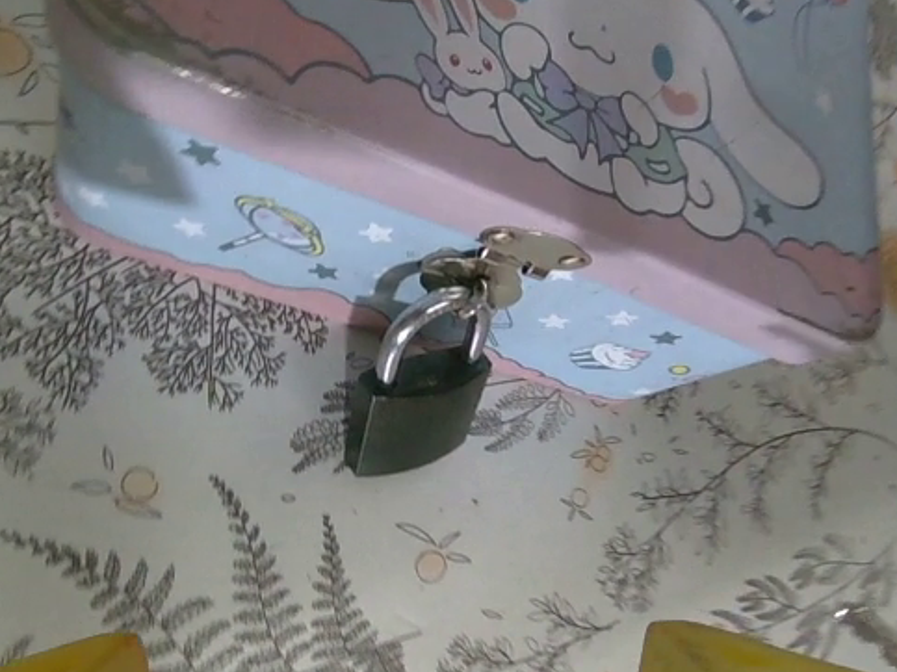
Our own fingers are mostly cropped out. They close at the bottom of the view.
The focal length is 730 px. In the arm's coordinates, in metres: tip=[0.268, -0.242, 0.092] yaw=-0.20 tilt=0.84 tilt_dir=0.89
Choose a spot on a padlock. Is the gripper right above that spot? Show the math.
Padlock: at (415, 407)
Going straight down, the gripper lands at: (240, 640)
Offset right in the image ≈ 0.030 m
Offset up in the image ≈ 0.049 m
Image right, in the arm's axes = (cos(yaw), sin(yaw)) = (cos(-0.20), sin(-0.20)) = (0.980, -0.199)
Image up, in the arm's axes = (-sin(yaw), cos(yaw)) = (0.199, 0.980)
Move = offset right × image right + offset up × image up = 0.030 × (0.980, -0.199) + 0.049 × (0.199, 0.980) = (0.039, 0.042) m
Goal = tip + move = (0.268, -0.242) + (0.039, 0.042) = (0.307, -0.200) m
Length of the move = √(0.039² + 0.042²) = 0.057 m
Lined up (within 0.02 m)? 0.057 ≥ 0.02, so no
